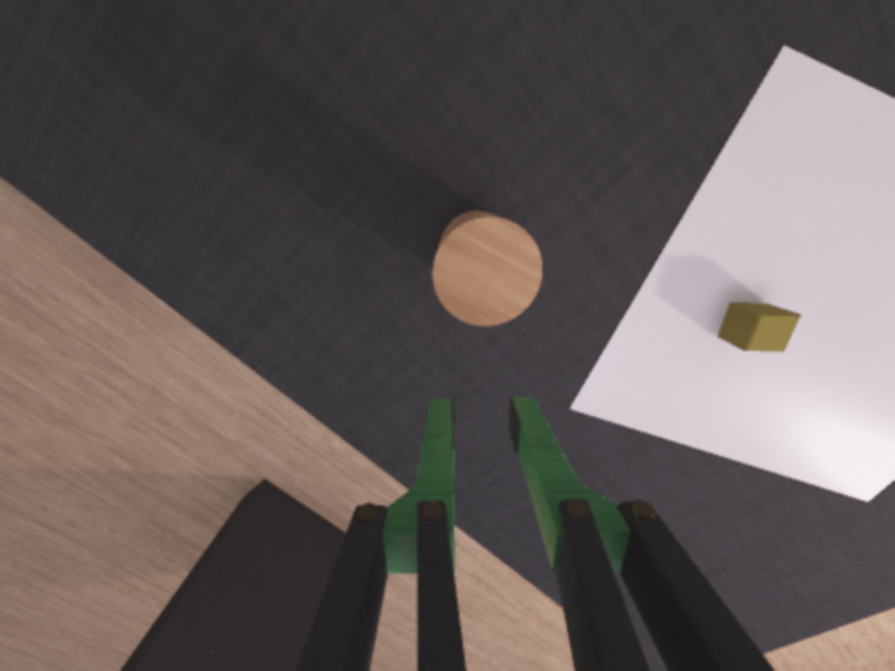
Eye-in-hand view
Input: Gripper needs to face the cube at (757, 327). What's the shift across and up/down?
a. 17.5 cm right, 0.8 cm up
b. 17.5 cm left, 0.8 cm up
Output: a.
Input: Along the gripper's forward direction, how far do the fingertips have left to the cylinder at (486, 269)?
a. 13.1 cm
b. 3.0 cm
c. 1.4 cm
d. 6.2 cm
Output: b.
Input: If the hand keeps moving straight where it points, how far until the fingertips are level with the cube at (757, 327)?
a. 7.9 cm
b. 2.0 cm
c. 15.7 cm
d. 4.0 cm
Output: a.
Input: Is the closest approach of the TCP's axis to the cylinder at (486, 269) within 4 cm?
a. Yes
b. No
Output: b.
